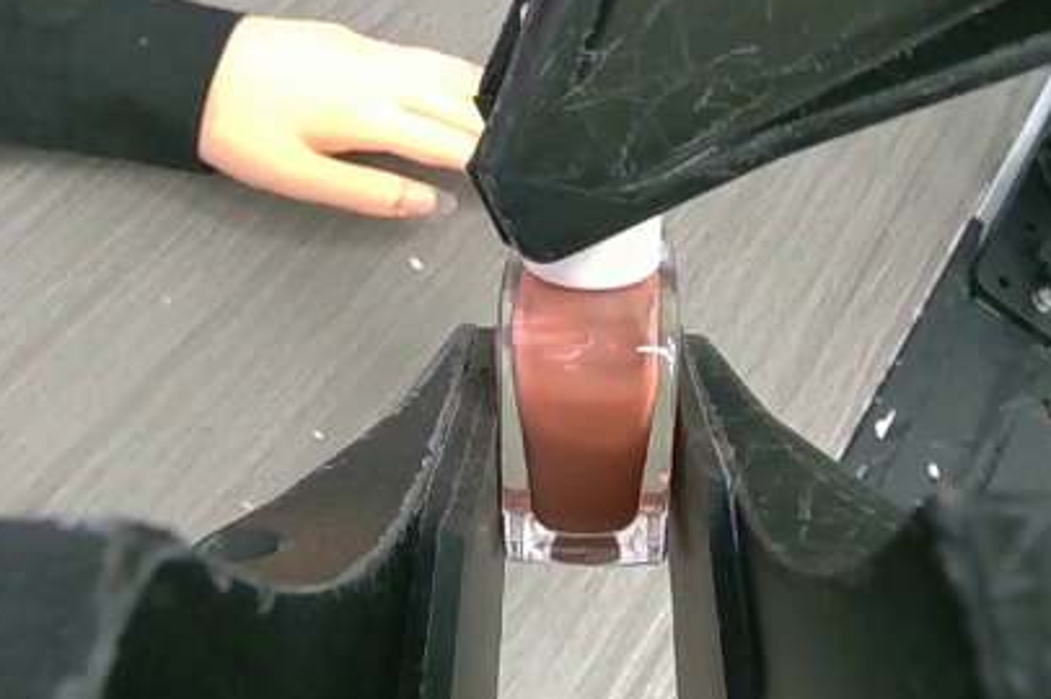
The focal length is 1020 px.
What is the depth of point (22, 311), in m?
0.37
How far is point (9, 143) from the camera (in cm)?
38.1
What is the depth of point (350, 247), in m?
0.41
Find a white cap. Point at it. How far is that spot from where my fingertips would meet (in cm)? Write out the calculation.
Where the fingertips would meet: pixel (585, 350), depth: about 14.9 cm
White cap: pixel (632, 257), depth: about 11.1 cm
Forward = object depth - fingertip depth = 11.1 - 14.9 = -3.8 cm
Right of the fingertips: about 0.6 cm
Down from the fingertips: about -1.5 cm
Distance = sqrt(forward^2 + right^2 + down^2) = sqrt((-3.8)^2 + 0.6^2 + (-1.5)^2) = 4.1 cm
